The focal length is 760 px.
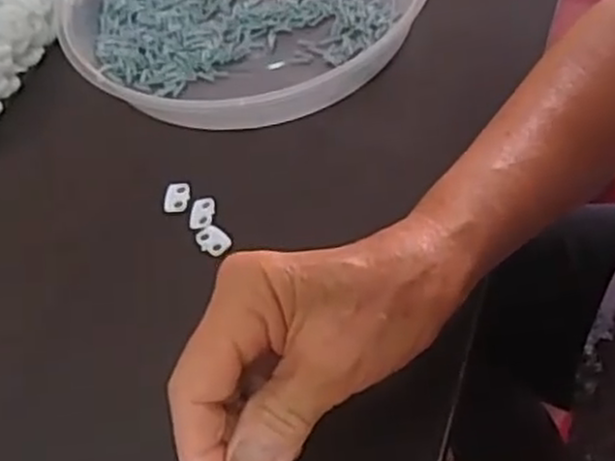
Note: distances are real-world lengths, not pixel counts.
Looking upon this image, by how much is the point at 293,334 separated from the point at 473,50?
0.879 feet

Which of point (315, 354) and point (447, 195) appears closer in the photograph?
point (315, 354)

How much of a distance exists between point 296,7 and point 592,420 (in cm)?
31.7

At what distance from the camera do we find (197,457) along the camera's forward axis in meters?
0.265

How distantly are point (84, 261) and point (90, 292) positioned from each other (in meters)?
0.020

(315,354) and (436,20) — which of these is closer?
(315,354)

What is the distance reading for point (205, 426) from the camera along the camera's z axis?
265mm

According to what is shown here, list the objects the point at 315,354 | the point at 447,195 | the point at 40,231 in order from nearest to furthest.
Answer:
the point at 315,354 → the point at 447,195 → the point at 40,231

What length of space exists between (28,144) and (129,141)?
6.4cm

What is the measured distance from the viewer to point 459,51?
0.458 m

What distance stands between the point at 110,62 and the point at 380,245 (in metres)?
0.287

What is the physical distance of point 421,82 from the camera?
17.69 inches

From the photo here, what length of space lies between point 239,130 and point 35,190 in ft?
0.392

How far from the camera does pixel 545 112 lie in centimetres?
32.5

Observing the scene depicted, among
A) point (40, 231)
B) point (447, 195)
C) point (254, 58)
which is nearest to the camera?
point (447, 195)

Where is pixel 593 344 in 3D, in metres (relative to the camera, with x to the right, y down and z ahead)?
(0.186, 0.074, 0.481)

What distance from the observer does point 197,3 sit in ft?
1.688

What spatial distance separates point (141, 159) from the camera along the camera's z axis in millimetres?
446

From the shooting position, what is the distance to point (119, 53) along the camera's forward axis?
1.620ft

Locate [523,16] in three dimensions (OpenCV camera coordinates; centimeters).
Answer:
(13.7, -13.6, 46.7)

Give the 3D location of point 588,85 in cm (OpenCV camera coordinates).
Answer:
(12.5, -6.5, 32.6)

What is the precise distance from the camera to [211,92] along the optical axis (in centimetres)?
46.9

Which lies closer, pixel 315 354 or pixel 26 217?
pixel 315 354
